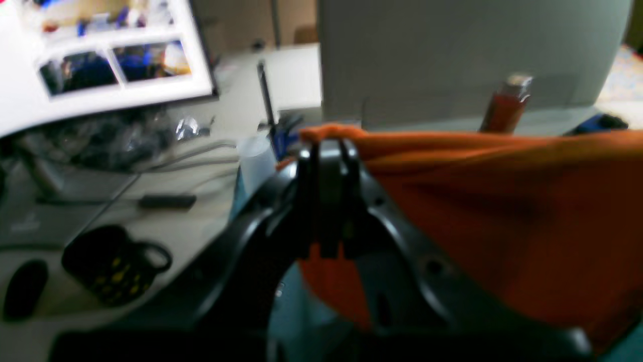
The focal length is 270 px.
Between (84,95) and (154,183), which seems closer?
(84,95)

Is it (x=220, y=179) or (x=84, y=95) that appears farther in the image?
(x=220, y=179)

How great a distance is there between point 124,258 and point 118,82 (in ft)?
0.96

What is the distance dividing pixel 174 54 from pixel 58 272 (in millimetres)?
425

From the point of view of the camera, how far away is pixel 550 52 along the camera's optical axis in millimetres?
593

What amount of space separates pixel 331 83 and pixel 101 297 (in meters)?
0.57

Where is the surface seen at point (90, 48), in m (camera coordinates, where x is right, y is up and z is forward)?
(-0.370, 0.212, 0.421)

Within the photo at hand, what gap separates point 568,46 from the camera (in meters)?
0.58

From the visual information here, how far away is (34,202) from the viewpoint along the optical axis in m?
0.60

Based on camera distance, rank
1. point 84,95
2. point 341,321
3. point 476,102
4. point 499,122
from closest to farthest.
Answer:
point 341,321 → point 84,95 → point 499,122 → point 476,102

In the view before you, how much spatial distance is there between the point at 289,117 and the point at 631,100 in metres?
0.92

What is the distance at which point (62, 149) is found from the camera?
0.69 m

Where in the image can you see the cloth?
(503, 201)

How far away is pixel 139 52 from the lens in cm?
43.8

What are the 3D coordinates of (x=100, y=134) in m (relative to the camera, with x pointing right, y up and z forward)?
(-0.616, 0.134, 0.734)

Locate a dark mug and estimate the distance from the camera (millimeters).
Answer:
(113, 263), 367 millimeters

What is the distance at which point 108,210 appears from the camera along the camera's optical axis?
1.881 feet

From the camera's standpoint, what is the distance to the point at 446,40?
0.57 m

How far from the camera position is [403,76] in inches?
24.27
